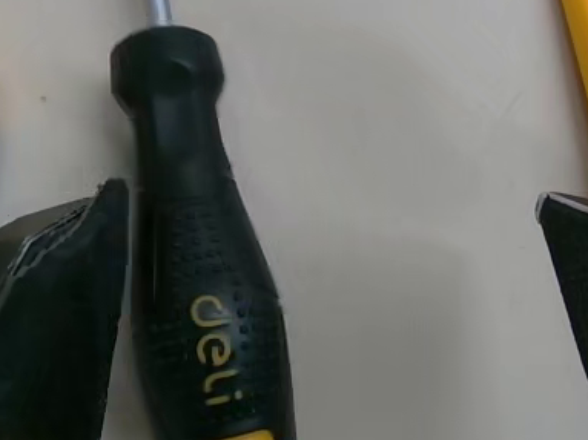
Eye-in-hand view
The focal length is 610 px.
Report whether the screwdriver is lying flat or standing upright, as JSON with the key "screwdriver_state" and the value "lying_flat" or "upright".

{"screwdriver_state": "lying_flat"}

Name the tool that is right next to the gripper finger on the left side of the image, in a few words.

the black deli screwdriver

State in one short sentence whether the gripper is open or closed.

The gripper is open.

Please verify whether the lens is less than 21cm from the loose screwdriver at (204, 284). (Y/N)

Y.

